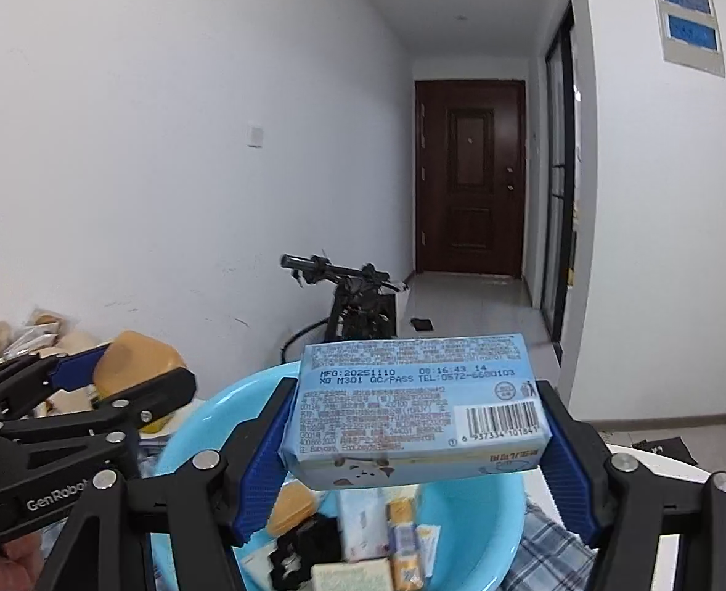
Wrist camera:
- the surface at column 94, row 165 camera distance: 69.0 cm
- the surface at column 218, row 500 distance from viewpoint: 7.0 cm
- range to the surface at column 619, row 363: 132.5 cm
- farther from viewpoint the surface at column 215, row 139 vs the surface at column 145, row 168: the surface at column 215, row 139
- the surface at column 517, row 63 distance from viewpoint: 319.3 cm
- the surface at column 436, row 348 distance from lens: 11.1 cm
